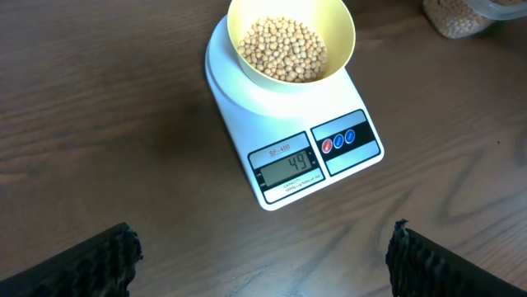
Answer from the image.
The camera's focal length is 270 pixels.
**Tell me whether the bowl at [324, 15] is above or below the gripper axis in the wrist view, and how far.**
Up by 7.5 cm.

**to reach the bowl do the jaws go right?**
Yep.

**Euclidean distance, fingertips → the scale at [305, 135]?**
19.6 cm.

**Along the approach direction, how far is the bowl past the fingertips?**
23.5 cm.

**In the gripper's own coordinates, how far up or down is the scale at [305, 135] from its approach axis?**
Down by 3.9 cm.

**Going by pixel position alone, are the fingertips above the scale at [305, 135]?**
Nope.

